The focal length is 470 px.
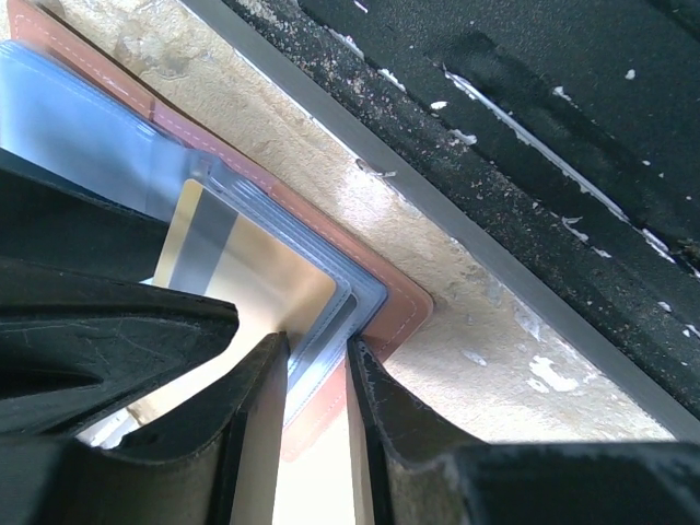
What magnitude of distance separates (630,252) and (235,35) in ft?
0.36

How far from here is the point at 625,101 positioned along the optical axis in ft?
0.29

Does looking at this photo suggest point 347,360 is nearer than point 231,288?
Yes

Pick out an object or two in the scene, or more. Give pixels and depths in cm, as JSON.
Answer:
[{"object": "black rail", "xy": [547, 131], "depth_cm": 10.0}]

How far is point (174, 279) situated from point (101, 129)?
0.171ft

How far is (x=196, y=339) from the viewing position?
0.12 m

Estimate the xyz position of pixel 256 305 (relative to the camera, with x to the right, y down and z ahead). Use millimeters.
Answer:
(-30, 14, 151)

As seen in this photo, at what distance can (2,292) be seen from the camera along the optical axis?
0.08 metres

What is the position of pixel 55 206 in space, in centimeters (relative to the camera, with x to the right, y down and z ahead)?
(-8.5, -1.6, 13.3)

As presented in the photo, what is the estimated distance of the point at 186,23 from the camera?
126 mm

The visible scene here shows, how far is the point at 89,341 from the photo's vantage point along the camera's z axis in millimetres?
100

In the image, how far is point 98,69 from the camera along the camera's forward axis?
0.14 meters

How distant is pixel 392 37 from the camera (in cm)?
10.3

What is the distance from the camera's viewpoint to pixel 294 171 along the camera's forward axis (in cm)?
13.3

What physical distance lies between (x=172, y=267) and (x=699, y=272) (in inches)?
5.68

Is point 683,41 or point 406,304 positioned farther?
point 406,304

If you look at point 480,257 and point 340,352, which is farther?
point 340,352

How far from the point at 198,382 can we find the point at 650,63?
0.626 feet
